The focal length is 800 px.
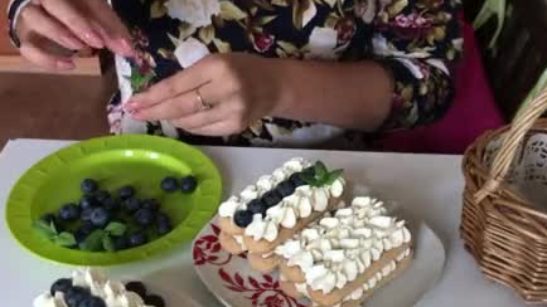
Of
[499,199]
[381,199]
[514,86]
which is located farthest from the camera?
[514,86]

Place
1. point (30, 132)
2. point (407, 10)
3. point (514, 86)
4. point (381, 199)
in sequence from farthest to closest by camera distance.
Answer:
point (30, 132) > point (514, 86) > point (407, 10) > point (381, 199)

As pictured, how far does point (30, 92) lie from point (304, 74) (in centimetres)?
195

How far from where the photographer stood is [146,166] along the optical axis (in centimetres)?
107

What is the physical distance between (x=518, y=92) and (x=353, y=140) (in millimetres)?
390

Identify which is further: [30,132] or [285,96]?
[30,132]

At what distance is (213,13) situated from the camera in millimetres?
1197

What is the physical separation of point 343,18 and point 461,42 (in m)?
0.18

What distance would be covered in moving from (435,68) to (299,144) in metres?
0.24

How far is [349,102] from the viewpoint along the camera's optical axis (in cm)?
109

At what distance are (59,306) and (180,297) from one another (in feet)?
0.41

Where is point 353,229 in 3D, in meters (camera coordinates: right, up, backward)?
(0.09, -0.08, -0.85)

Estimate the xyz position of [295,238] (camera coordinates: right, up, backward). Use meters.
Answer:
(0.02, -0.09, -0.85)

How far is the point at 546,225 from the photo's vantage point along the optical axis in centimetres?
76

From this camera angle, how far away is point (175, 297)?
2.70ft

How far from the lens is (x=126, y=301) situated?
761 millimetres

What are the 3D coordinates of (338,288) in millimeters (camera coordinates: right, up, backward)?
(65, -135, -795)

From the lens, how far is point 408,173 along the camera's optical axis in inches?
41.1

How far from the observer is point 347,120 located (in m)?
1.12

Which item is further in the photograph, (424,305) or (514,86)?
(514,86)

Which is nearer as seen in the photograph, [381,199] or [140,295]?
[140,295]

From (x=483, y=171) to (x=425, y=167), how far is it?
0.23 meters

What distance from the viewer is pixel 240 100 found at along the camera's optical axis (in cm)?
93
